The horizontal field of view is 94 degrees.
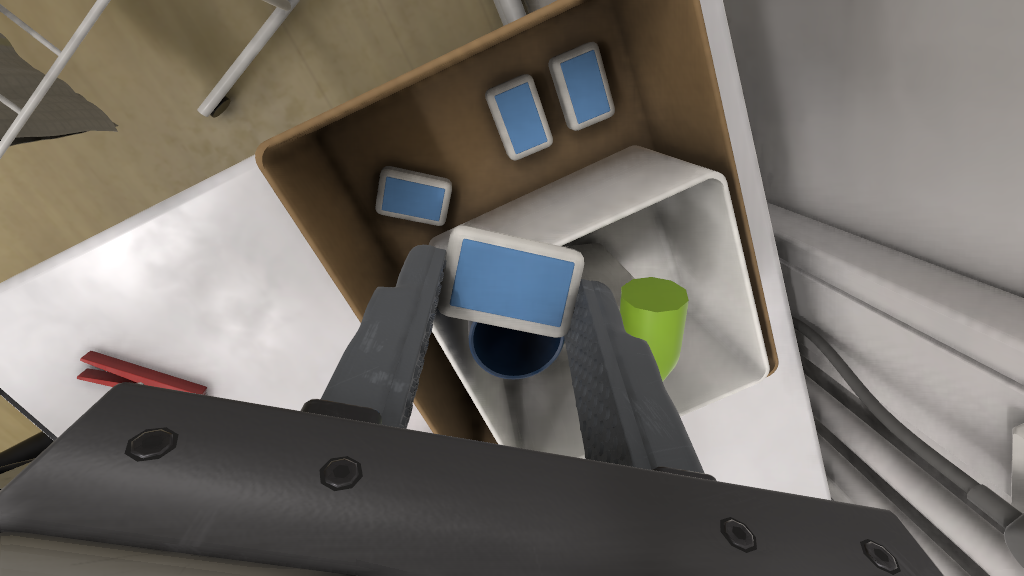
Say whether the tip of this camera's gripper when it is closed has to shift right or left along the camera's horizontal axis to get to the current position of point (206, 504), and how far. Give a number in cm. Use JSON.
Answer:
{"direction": "left", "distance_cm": 3.0}

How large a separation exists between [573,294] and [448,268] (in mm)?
38

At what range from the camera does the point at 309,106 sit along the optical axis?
1.04 metres

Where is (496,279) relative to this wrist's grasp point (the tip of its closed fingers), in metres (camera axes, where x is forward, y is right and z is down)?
(-0.011, -0.003, -0.003)

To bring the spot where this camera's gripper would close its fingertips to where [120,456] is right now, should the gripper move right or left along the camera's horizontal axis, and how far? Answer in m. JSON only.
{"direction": "left", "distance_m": 0.040}

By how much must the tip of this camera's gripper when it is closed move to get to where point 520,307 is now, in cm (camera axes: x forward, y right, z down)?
(-1.0, 0.4, 0.5)

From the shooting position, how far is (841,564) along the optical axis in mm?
62

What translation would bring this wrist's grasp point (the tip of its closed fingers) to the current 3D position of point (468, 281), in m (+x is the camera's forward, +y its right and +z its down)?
(-0.012, -0.011, -0.003)

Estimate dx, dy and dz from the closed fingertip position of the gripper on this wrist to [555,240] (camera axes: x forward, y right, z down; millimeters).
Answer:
(65, 21, -22)

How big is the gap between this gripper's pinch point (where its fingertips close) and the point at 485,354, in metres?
0.10

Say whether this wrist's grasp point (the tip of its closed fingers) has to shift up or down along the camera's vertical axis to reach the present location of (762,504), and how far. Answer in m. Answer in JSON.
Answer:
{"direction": "down", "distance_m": 0.029}

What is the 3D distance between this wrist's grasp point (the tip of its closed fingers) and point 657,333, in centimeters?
7.7

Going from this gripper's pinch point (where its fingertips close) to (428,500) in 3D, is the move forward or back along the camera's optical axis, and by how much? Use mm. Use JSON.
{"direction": "back", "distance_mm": 97}

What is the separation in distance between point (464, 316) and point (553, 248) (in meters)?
0.03

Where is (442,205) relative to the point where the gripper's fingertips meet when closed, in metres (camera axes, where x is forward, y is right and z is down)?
(0.134, -0.040, -0.050)

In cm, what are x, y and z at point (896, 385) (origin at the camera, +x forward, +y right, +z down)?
(32.6, 26.0, 6.6)

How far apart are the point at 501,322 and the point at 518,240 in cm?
2.5

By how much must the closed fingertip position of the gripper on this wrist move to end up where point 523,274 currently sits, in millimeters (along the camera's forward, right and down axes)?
(-11, 5, -5)

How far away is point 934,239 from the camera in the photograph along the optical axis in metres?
0.29

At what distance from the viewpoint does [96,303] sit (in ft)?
0.99
